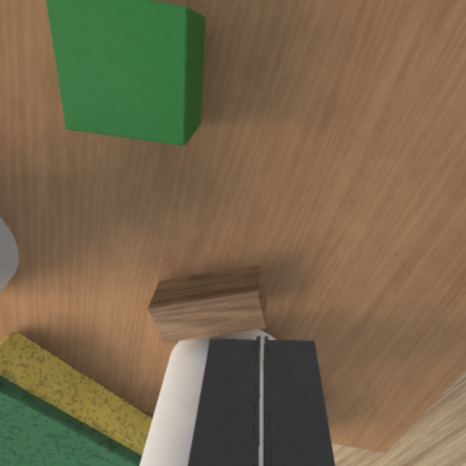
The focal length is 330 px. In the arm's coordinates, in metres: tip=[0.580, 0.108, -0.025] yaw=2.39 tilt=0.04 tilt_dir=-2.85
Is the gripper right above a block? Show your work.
Block: at (210, 304)
Spot straight below the gripper: (260, 249)
Gap right in the picture ≈ -0.022 m
Gap up in the picture ≈ -0.015 m
Picture right, in the arm's axes = (cos(yaw), sin(yaw)) = (cos(2.39), sin(2.39)) = (-0.731, 0.683)
Picture up, in the arm's axes = (-sin(yaw), cos(yaw)) = (-0.683, -0.731)
Move = gap right × picture right + gap up × picture up = -0.022 × (-0.731, 0.683) + (-0.015) × (-0.683, -0.731) = (0.026, -0.004) m
New position = tip + move = (0.580, 0.108) + (0.026, -0.004) = (0.606, 0.104) m
Length of the move = √(0.026² + (-0.004)²) = 0.026 m
Lined up (within 0.02 m)? 0.026 ≥ 0.02, so no
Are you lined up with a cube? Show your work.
Cube: at (129, 67)
Spot straight below the gripper: (260, 249)
Gap right in the picture ≈ -0.035 m
Gap up in the picture ≈ 0.073 m
Picture right, in the arm's axes = (cos(yaw), sin(yaw)) = (cos(2.39), sin(2.39)) = (-0.731, 0.683)
Picture up, in the arm's axes = (-sin(yaw), cos(yaw)) = (-0.683, -0.731)
Move = gap right × picture right + gap up × picture up = -0.035 × (-0.731, 0.683) + 0.073 × (-0.683, -0.731) = (-0.024, -0.077) m
New position = tip + move = (0.580, 0.108) + (-0.024, -0.077) = (0.556, 0.031) m
Length of the move = √((-0.024)² + (-0.077)²) = 0.081 m
Lined up (within 0.02 m)? 0.081 ≥ 0.02, so no
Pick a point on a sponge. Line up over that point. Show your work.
Sponge: at (39, 422)
Spot straight below the gripper: (260, 249)
Gap right in the picture ≈ -0.109 m
Gap up in the picture ≈ -0.084 m
Picture right, in the arm's axes = (cos(yaw), sin(yaw)) = (cos(2.39), sin(2.39)) = (-0.731, 0.683)
Picture up, in the arm's axes = (-sin(yaw), cos(yaw)) = (-0.683, -0.731)
Move = gap right × picture right + gap up × picture up = -0.109 × (-0.731, 0.683) + (-0.084) × (-0.683, -0.731) = (0.137, -0.013) m
New position = tip + move = (0.580, 0.108) + (0.137, -0.013) = (0.717, 0.095) m
Length of the move = √(0.137² + (-0.013)²) = 0.138 m
Lined up before the move (within 0.02 m)? 0.138 ≥ 0.02, so no
